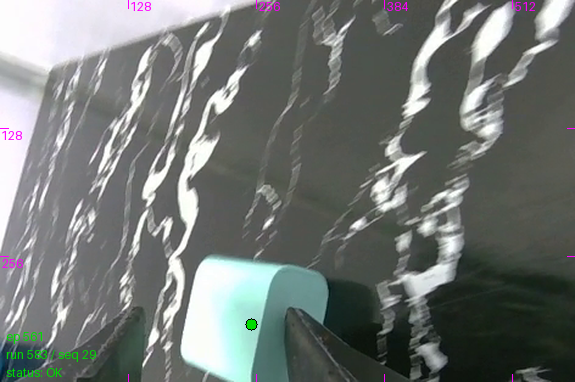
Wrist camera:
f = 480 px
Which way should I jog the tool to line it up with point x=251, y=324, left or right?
Right
